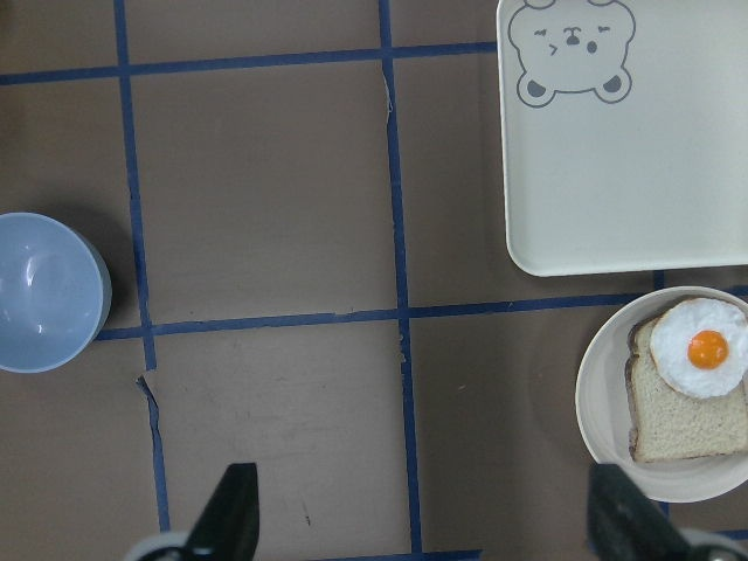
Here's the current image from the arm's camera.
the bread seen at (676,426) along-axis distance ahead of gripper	32 centimetres
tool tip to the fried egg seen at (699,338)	42 centimetres
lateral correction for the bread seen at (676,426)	right
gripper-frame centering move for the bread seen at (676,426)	right 26 centimetres, down 11 centimetres
